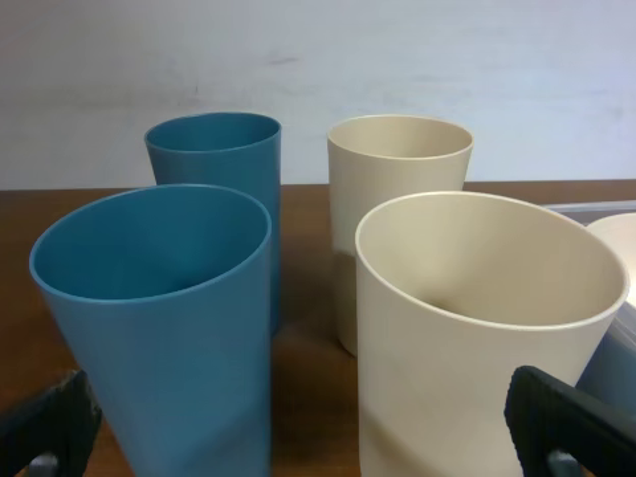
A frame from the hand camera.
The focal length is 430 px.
**Would the tool's pointing direction hit within 3.3 cm of the blue cup located at (150, 263)? True or false?**
False.

**Find the depth of the blue cup located at (150, 263). Tell me briefly.**
Somewhere near 20.8 cm.

